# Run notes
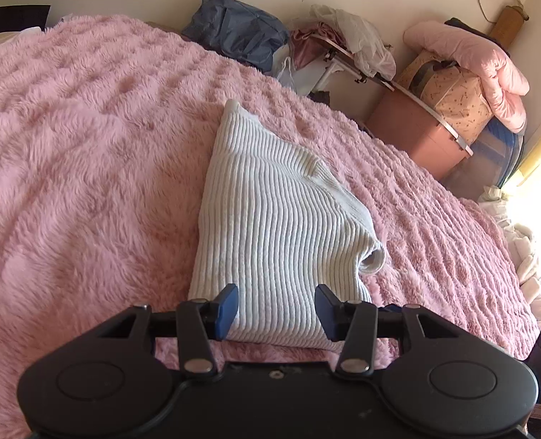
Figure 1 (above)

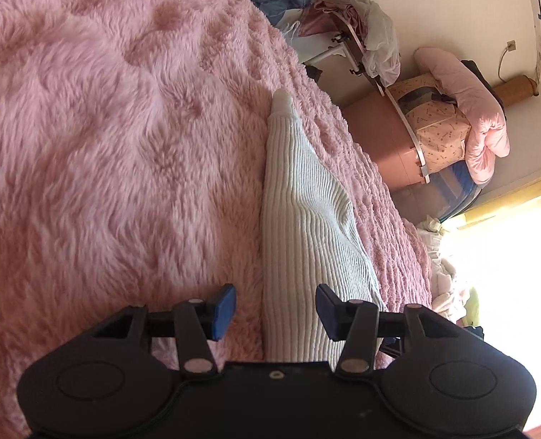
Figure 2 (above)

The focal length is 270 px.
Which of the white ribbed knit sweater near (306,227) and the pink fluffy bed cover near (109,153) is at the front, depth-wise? the pink fluffy bed cover
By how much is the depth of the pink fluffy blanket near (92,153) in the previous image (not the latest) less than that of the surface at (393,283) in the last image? 36.0 centimetres
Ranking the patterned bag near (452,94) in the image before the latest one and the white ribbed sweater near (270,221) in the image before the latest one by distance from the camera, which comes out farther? the patterned bag
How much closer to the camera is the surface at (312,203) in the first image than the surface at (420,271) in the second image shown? 92.3 centimetres
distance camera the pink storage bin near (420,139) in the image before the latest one approximately 117.8 centimetres
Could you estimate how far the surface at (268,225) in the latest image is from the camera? approximately 21.3 centimetres
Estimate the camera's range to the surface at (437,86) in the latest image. approximately 115.3 centimetres
